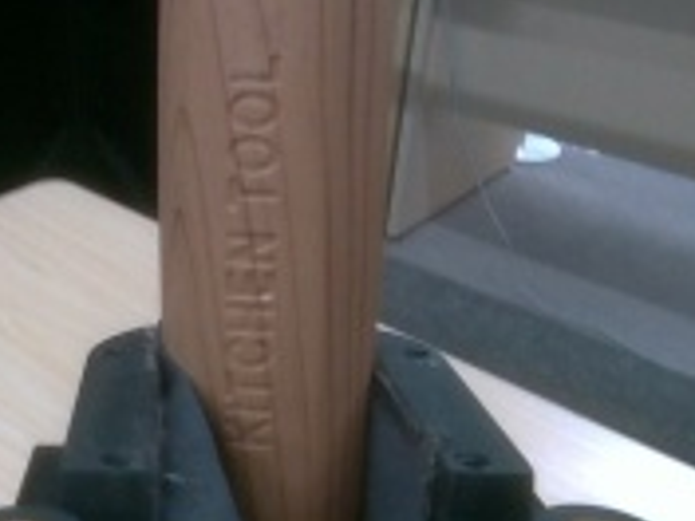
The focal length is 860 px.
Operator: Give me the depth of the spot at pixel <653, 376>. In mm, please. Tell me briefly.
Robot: About 1672 millimeters from the camera.
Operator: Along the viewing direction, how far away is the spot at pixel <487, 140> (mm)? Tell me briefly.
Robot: Roughly 2201 millimeters from the viewpoint.
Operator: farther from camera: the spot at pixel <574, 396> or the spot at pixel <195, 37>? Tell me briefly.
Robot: The farther one is the spot at pixel <574, 396>.
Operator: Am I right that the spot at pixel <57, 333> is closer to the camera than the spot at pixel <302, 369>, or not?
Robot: no
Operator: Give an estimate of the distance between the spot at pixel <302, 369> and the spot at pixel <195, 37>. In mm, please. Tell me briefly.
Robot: ~35 millimeters
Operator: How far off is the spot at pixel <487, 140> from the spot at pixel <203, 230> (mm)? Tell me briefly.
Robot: My estimate is 2158 millimeters.
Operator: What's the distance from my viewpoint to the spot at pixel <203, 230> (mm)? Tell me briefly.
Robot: It's roughly 88 millimeters from the lens.
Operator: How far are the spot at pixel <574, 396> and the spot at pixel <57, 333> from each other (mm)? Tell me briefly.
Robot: Roughly 1223 millimeters in a straight line.
